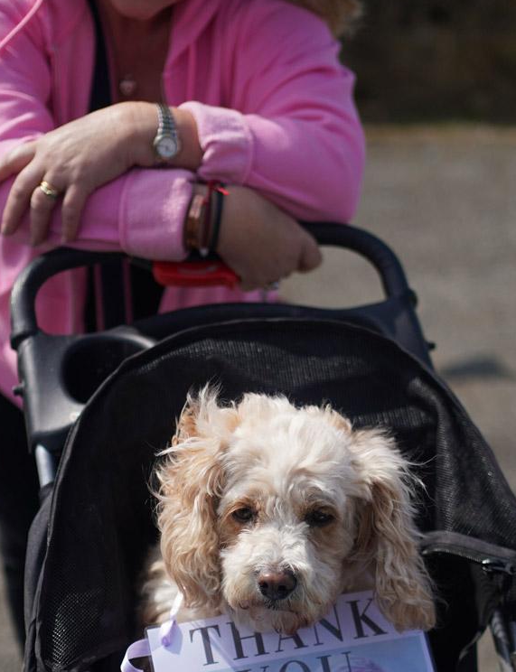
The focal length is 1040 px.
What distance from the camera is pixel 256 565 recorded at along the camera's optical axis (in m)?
1.47

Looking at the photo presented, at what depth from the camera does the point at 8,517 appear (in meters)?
2.20

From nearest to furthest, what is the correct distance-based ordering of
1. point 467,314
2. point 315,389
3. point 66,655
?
point 66,655 < point 315,389 < point 467,314

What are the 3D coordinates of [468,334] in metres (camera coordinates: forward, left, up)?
(4.92, -1.00, 0.01)

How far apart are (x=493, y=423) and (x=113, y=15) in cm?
266

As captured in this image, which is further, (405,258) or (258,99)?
(405,258)

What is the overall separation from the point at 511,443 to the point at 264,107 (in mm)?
2452

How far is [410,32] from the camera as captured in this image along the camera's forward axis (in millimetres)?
8474

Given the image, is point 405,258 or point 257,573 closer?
point 257,573

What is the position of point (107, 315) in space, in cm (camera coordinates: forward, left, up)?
(199, 29, 4)

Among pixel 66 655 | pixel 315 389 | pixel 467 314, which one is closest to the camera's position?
pixel 66 655

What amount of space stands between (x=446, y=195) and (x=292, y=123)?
209 inches

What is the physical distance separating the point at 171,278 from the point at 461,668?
81 centimetres

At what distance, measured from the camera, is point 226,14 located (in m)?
1.95

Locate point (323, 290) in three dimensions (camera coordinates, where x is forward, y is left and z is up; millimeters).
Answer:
(5431, -346, 240)

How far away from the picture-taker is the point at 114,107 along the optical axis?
5.67 ft

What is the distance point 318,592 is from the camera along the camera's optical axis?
149cm

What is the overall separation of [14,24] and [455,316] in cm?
360

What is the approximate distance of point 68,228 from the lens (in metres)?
1.69

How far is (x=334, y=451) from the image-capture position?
1539 mm

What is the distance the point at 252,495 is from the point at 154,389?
24 centimetres

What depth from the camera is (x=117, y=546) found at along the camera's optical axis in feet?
5.13

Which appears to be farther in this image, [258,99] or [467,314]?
[467,314]
